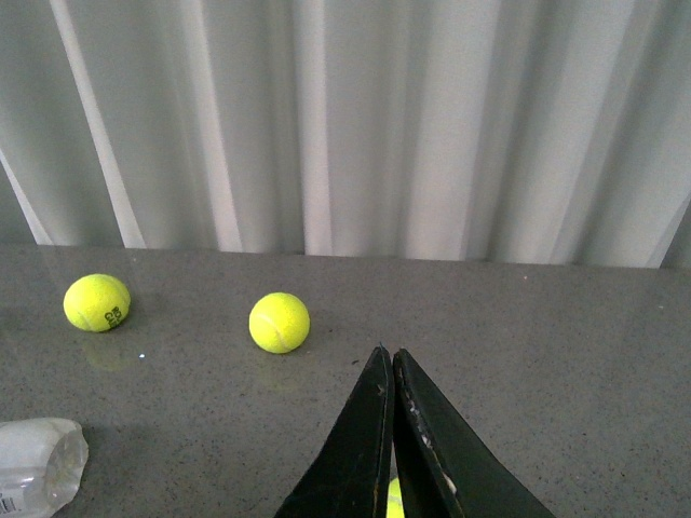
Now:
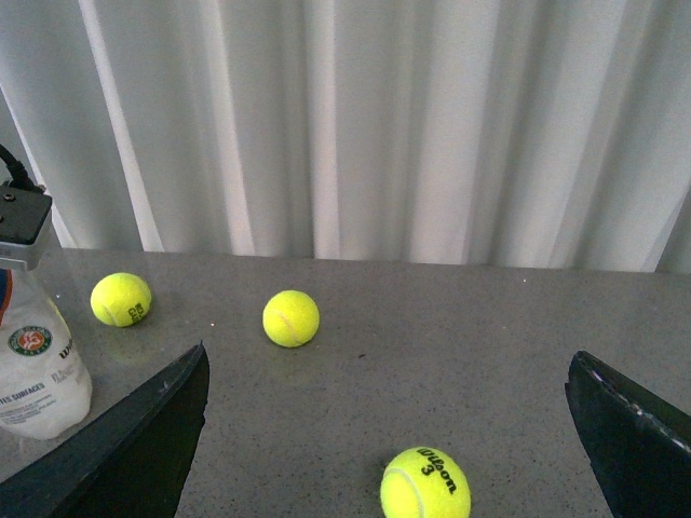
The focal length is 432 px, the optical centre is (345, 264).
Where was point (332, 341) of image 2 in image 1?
[323, 346]
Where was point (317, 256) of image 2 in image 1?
[309, 252]
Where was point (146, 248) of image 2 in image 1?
[127, 244]
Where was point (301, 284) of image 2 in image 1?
[291, 283]
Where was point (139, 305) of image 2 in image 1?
[117, 309]
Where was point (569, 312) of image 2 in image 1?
[572, 312]
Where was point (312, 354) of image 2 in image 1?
[302, 360]
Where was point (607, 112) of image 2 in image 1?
[614, 100]
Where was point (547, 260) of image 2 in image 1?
[549, 256]
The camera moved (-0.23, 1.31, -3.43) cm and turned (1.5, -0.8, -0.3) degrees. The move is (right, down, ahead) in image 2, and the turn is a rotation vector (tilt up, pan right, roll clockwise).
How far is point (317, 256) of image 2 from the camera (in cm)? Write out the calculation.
Match in image 1: (309, 252)
Lens distortion: small
Corrected for the turn = (309, 252) rotated by (-1.5, 0.8, 0.3) degrees = (315, 263)
Parallax in y = 263 - 256 = 7 px, too small to triangulate
Depth ≈ 73.4 cm
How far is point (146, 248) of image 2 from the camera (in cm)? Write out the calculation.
Match in image 1: (127, 244)
Lens distortion: small
Corrected for the turn = (127, 244) rotated by (-1.5, 0.8, 0.3) degrees = (135, 254)
Parallax in x = 135 - 146 = -11 px
Pixels from centre = 135 - 345 = -210 px
Depth = (focal length · move right - pixels from centre · move ahead) / parallax = (432 · (-0.23) - (-210) · (-3.43)) / (-11) = (-99.36 - 720.3) / (-11) = -819.66 / (-11) = 74.5 cm
